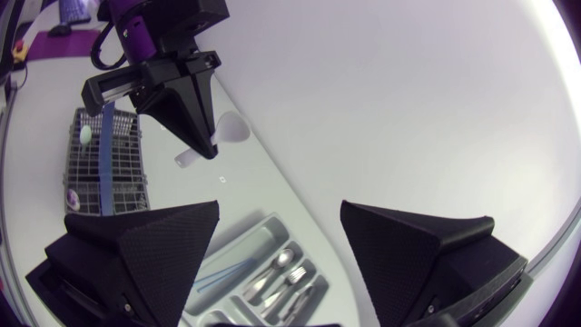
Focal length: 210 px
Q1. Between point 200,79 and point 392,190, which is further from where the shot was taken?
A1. Point 392,190.

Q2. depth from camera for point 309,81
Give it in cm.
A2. About 68.0 centimeters.

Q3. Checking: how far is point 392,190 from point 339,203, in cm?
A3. About 19.2 centimeters.

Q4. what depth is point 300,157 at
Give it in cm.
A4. About 74.5 centimeters.

